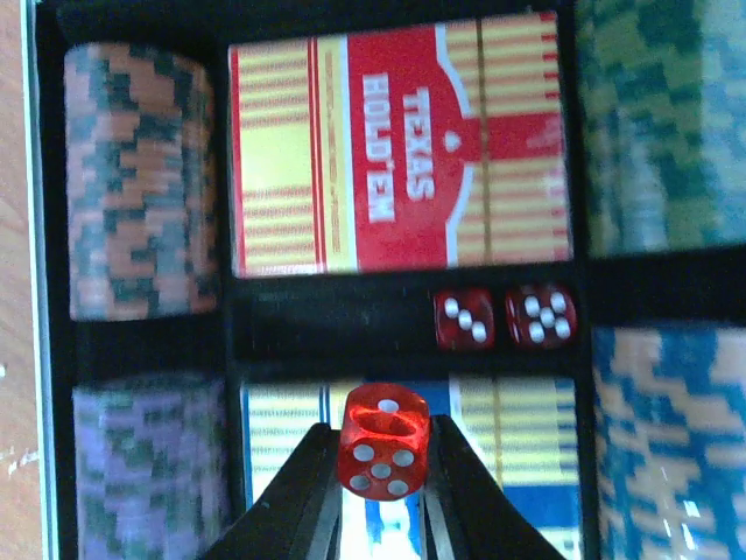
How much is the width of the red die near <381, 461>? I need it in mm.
15 mm
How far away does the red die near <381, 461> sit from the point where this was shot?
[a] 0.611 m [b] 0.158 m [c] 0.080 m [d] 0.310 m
c
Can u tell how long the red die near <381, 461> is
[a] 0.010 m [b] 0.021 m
b
